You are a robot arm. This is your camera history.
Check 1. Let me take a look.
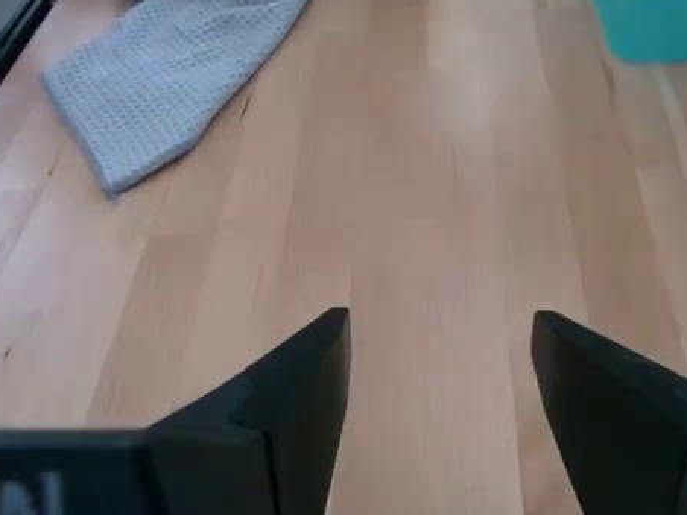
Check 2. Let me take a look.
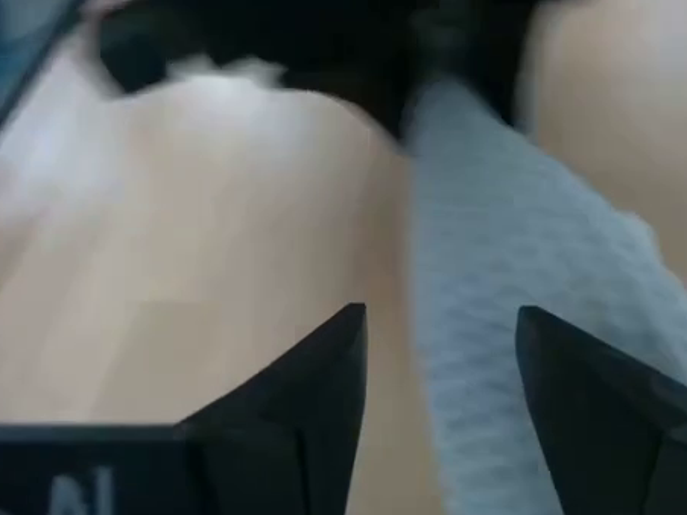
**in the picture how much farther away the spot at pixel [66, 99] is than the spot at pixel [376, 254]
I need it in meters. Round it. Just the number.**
0.16

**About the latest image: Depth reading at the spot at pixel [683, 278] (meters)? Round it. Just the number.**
0.13

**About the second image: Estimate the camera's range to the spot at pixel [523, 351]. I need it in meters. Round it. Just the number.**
0.10

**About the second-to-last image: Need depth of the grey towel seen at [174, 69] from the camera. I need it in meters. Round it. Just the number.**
0.43

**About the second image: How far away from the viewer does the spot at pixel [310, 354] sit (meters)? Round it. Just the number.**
0.08

